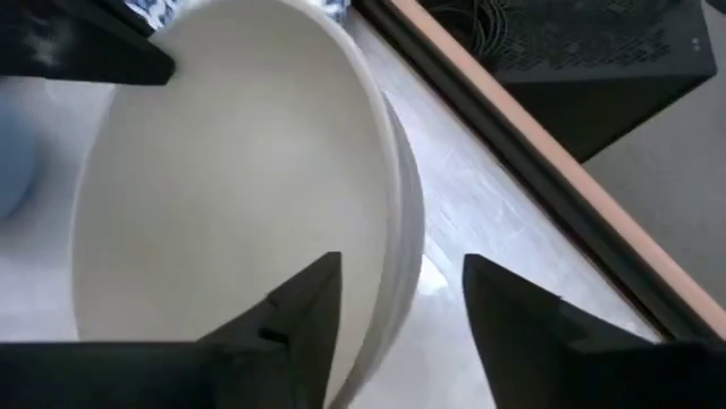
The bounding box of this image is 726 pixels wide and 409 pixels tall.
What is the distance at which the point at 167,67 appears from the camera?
14.7 centimetres

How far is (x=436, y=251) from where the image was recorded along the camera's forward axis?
0.913 feet

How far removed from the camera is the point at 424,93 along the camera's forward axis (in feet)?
1.015

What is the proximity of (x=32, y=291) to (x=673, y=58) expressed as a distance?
86.9 cm

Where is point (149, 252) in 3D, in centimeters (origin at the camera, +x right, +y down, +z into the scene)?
(-9.5, 2.0, 15.9)

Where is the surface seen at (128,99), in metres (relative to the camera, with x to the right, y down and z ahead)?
(-0.101, -0.045, 0.153)

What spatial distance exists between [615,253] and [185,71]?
286mm

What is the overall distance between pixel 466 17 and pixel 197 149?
1.848ft

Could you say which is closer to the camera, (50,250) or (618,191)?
(50,250)

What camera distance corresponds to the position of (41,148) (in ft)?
1.049

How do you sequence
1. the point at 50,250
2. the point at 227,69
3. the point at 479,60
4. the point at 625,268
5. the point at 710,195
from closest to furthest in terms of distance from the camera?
the point at 227,69, the point at 625,268, the point at 50,250, the point at 479,60, the point at 710,195

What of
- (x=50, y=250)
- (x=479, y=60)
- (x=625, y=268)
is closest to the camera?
(x=625, y=268)

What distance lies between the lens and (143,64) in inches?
5.56

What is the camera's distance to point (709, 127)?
3.694 feet

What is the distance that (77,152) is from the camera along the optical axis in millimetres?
317

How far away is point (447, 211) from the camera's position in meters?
0.285

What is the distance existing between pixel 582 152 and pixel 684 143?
1.708 ft

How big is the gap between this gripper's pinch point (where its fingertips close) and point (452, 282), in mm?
176

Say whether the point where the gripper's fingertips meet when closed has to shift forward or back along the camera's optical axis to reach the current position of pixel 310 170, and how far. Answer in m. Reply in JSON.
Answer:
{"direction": "forward", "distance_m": 0.047}

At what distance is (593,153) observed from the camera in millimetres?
896

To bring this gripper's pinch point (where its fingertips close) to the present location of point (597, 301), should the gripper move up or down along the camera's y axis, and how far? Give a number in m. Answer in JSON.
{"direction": "down", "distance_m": 0.050}

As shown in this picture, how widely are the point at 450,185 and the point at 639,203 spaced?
1.089 metres

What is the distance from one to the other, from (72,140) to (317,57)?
0.308m

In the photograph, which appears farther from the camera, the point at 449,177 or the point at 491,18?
the point at 491,18

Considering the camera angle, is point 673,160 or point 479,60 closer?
point 479,60

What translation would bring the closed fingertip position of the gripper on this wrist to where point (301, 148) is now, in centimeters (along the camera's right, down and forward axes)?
(-3.8, -4.3, 4.7)

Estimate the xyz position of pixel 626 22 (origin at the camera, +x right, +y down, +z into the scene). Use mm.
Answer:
(431, -305, 600)
